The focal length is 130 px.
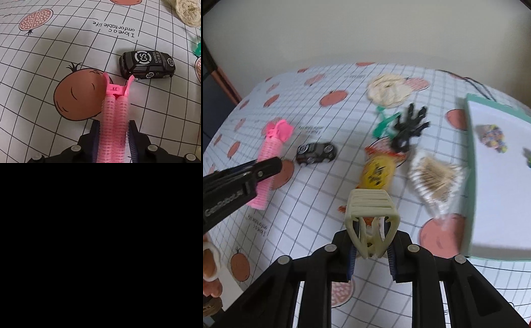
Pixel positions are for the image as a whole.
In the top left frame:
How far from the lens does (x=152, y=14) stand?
0.673 ft

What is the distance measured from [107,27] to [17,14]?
213 millimetres

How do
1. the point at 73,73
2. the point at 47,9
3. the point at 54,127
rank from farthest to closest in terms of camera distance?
the point at 47,9 → the point at 73,73 → the point at 54,127

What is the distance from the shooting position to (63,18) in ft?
0.648

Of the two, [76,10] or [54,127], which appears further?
[76,10]

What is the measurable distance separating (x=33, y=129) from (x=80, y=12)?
196 millimetres

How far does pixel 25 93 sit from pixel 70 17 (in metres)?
0.142

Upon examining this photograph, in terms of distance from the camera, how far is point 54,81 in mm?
153

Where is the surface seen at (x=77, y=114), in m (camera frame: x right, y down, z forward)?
(-0.026, 0.037, 0.137)

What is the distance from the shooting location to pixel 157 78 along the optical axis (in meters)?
0.153

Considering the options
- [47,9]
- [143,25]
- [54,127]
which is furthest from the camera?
[47,9]

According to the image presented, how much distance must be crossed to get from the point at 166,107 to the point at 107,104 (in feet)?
0.256

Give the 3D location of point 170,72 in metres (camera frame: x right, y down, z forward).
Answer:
(0.084, -0.012, 0.138)

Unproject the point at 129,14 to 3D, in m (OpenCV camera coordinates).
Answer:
(0.049, -0.120, 0.202)

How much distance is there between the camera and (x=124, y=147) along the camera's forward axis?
102 millimetres

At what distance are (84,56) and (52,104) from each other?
7.2 centimetres

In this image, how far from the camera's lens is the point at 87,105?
141 millimetres

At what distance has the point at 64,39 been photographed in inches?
7.02

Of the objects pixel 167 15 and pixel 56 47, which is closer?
pixel 56 47

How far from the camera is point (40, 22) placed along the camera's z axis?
0.650ft

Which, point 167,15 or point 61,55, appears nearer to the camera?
point 61,55

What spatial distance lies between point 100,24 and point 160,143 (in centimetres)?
18.9

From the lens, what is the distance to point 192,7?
0.185 m
